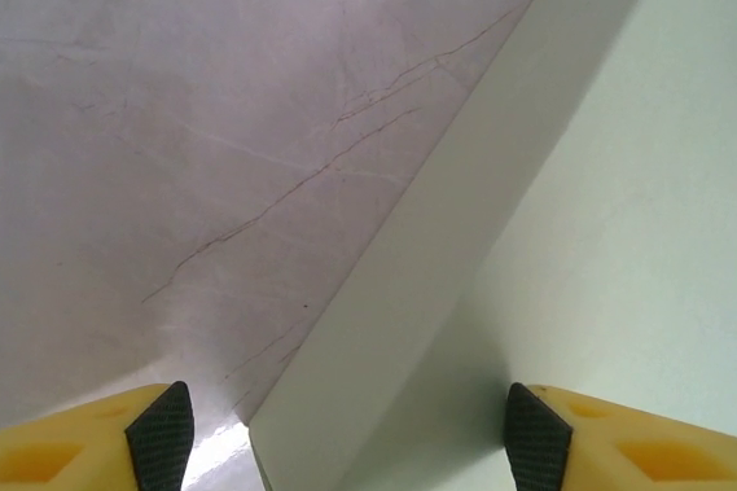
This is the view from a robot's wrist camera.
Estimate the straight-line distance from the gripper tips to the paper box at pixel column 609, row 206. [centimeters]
6.5cm
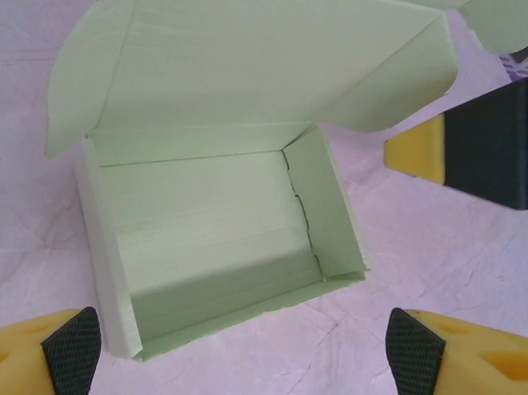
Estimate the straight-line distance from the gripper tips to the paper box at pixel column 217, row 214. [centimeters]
15.0cm
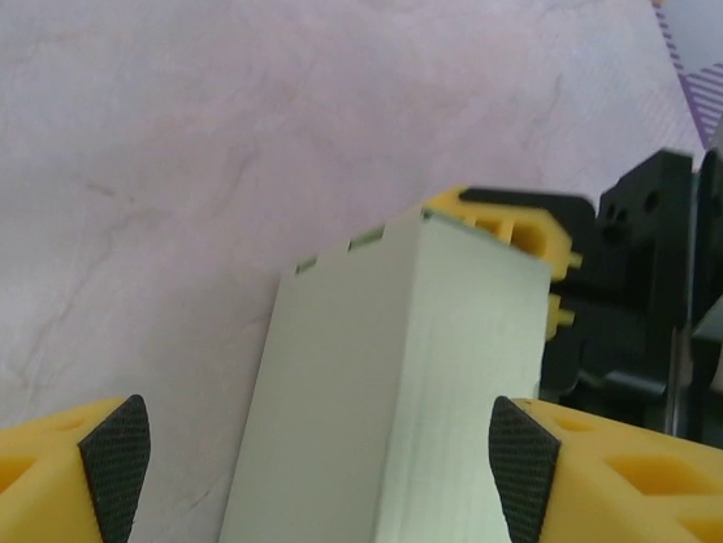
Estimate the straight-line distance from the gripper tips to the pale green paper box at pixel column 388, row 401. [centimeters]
2.7cm
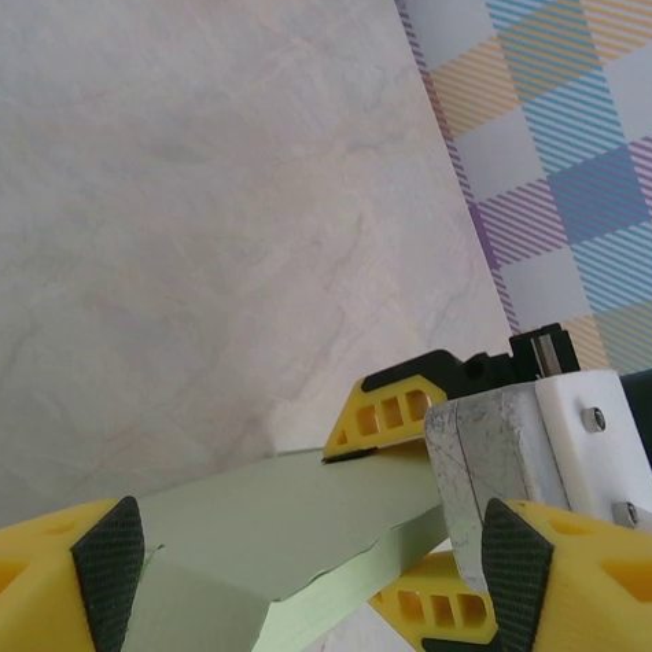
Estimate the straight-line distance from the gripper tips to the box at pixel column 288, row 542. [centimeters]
5.5cm
